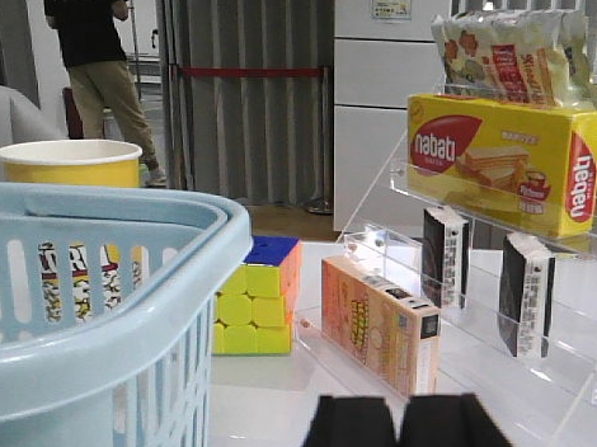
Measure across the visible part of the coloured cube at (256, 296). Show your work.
True size ≈ 11.5 cm
Endpoints: (252, 354), (262, 236)
Apparent size = √((262 - 252)² + (354 - 236)²) = 118 px
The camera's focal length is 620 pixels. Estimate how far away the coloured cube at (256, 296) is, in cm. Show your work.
Depth = focal length · true size / apparent size = 620 · 11.5 / 118 = 60.4 cm
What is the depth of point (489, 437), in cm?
9.8
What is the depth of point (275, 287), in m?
0.551
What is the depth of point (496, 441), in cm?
9.7
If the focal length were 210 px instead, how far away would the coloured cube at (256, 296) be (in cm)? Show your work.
Depth = focal length · true size / apparent size = 210 · 11.5 / 118 = 20.5 cm
